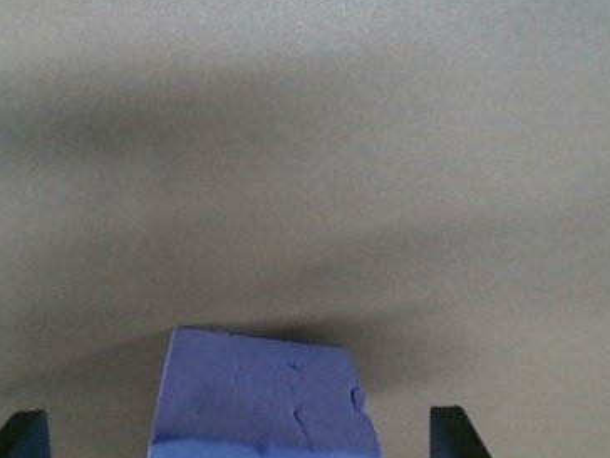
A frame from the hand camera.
In camera coordinates, pixel column 67, row 71 has a depth of 18.7 centimeters.
The photo places pixel column 237, row 437 at a depth of 17.3 centimeters.
From pixel column 237, row 437 to pixel column 513, row 217 it is 11.1 centimeters.
Comparing pixel column 513, row 217 with pixel column 37, row 440, the nearer to the camera is pixel column 37, row 440.
Pixel column 71, row 153 lies at roughly 19.5 centimeters from the camera.
The camera depth at pixel column 109, row 151 is 19.6 centimeters.
Looking through the camera, pixel column 434, row 227 is about 21.2 centimeters away.
